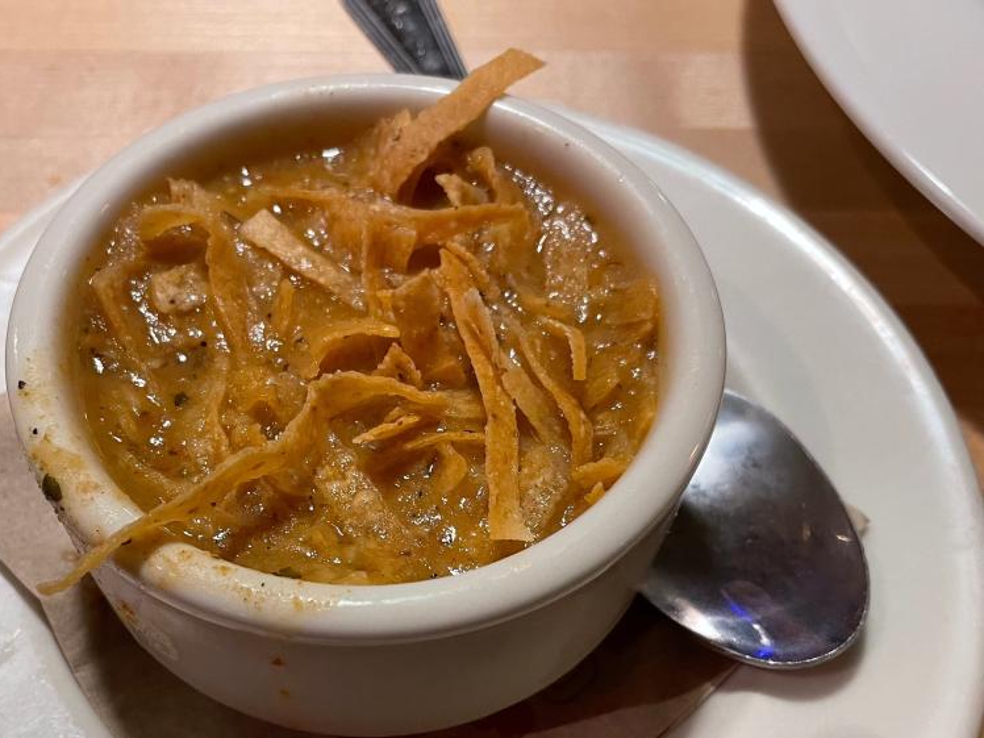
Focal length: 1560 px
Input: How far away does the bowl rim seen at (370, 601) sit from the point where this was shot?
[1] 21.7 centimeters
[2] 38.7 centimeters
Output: 1
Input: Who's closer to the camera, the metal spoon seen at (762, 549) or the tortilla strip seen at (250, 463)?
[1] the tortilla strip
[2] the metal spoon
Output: 1
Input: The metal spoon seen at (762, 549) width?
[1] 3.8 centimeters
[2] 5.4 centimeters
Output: 1
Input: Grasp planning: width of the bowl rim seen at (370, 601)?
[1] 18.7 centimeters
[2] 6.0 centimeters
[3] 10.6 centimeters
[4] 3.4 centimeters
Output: 3
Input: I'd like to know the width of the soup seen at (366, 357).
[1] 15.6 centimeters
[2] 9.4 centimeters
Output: 2
